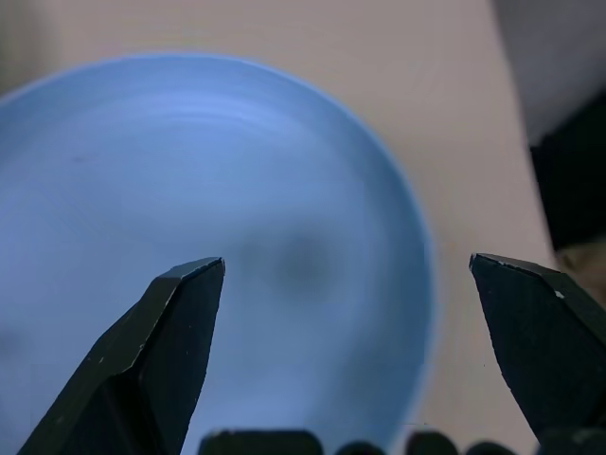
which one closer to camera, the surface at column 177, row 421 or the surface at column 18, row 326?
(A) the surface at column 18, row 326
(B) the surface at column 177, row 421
B
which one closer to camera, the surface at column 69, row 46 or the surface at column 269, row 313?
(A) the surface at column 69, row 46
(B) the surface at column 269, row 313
B
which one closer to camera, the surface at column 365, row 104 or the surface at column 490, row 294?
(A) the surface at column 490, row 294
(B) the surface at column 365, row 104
A
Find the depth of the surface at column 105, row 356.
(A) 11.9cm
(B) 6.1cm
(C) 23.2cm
B
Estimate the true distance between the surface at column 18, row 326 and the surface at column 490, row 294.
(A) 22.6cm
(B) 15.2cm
B
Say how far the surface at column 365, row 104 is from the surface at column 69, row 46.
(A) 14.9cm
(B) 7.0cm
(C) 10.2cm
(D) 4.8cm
A
